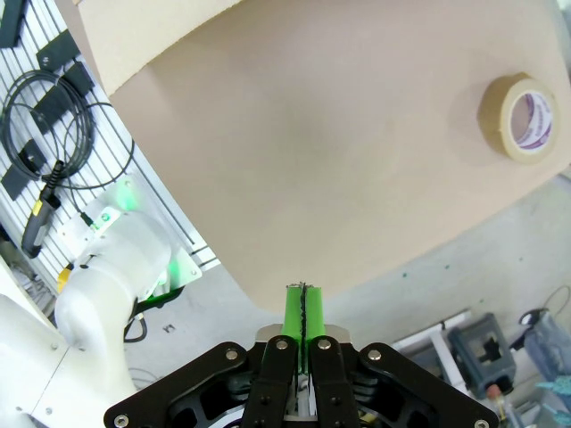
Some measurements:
<question>Quick one: the surface at 317,201 or the surface at 546,198, which is farther out from the camera?</question>
<answer>The surface at 546,198.</answer>
<question>Is the surface at 559,315 nearer to the camera than the surface at 216,291, or the other way round?</question>
<answer>The surface at 216,291.</answer>
<question>Can you tell how far the surface at 503,292 is from the camera?</question>
<answer>1.62 metres.</answer>
